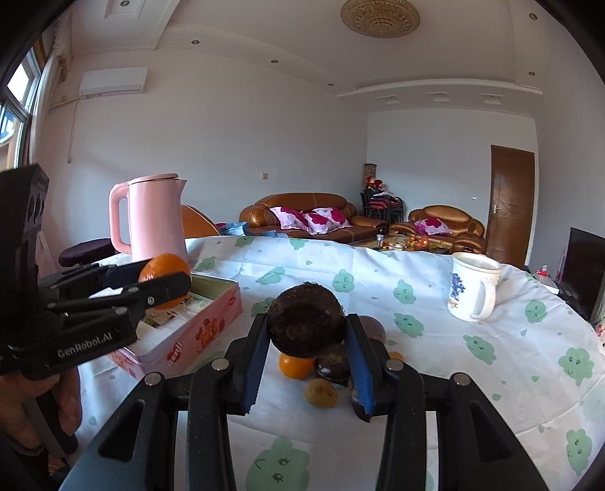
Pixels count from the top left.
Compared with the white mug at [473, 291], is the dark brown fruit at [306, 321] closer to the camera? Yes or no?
Yes
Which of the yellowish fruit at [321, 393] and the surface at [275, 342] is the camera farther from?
The yellowish fruit at [321, 393]
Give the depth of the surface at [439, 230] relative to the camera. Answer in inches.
116.5in
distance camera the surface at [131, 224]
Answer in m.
0.404m
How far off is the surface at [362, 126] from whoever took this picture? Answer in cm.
417.7cm
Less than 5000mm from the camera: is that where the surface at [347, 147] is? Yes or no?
Yes
